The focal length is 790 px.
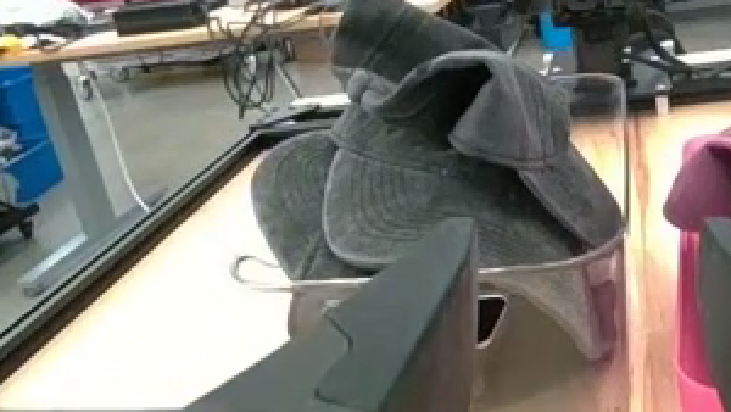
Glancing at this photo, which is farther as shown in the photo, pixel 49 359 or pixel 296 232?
pixel 49 359

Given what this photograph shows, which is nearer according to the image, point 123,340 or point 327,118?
point 123,340

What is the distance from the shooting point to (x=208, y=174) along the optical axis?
795 millimetres

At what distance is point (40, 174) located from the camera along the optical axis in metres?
3.226

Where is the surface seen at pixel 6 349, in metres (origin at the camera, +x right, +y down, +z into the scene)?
(-0.218, 0.087, 0.554)

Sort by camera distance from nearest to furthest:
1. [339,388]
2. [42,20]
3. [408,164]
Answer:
1. [339,388]
2. [408,164]
3. [42,20]

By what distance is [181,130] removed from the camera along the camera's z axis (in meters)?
3.331

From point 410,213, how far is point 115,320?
0.284 metres

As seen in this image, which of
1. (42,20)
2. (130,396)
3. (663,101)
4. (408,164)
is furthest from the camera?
(42,20)

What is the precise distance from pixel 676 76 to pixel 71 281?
1.882ft

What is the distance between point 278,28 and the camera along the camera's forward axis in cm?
204.5

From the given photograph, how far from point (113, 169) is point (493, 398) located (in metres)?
2.633

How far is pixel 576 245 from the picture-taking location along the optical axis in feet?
1.165

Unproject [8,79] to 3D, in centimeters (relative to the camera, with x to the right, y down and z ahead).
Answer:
(-127.1, -47.4, 312.1)

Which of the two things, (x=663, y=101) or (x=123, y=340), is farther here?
(x=663, y=101)

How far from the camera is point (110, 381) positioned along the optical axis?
0.507 metres

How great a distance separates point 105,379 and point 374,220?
0.730 ft

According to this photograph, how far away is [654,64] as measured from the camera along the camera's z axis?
0.768 meters

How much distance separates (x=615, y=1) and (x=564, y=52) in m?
0.202

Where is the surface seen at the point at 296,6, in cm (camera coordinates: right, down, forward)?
(-17.9, -53.5, 213.4)

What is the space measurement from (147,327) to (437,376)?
0.504 meters

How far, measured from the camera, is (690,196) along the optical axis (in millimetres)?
327

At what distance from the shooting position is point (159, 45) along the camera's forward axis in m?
2.097
